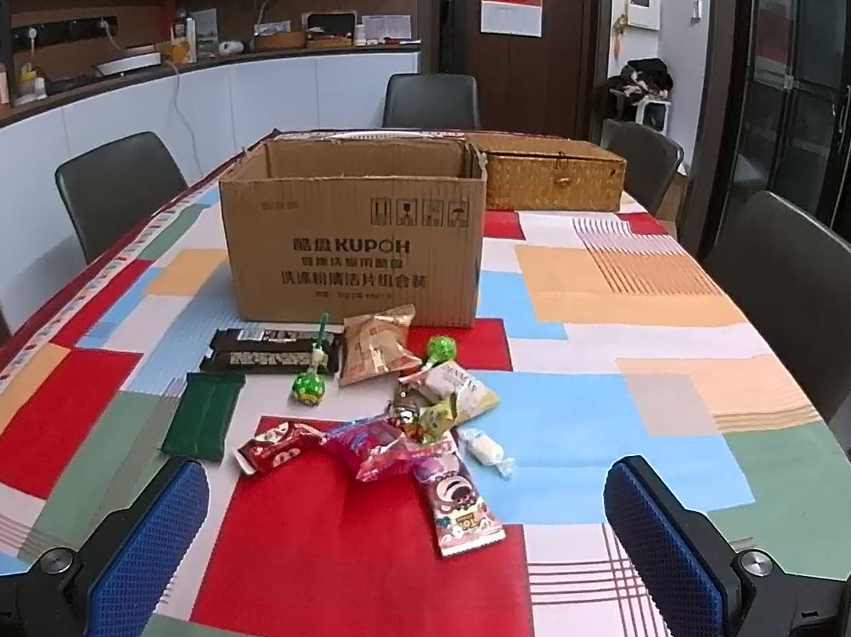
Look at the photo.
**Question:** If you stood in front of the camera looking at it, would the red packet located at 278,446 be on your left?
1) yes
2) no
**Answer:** 2) no

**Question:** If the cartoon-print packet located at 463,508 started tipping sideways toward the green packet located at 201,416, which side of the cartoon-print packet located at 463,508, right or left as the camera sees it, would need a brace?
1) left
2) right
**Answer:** 1) left

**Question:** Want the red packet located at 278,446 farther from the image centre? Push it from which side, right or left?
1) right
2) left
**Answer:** 1) right

